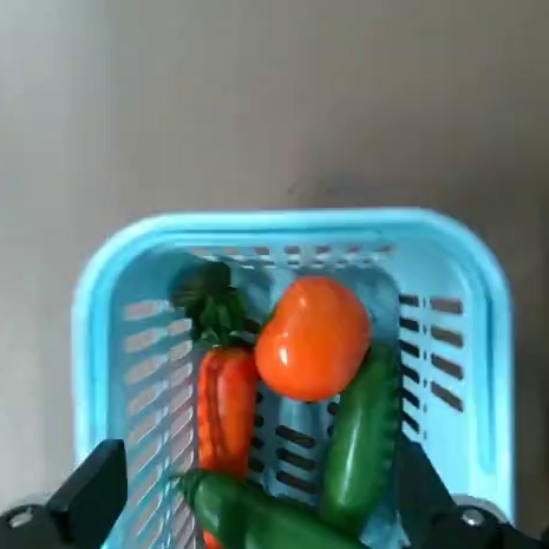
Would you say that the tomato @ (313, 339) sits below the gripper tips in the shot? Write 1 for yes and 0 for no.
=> 0
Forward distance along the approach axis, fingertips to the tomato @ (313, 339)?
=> 125 mm
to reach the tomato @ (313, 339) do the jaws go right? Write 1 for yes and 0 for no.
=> 1
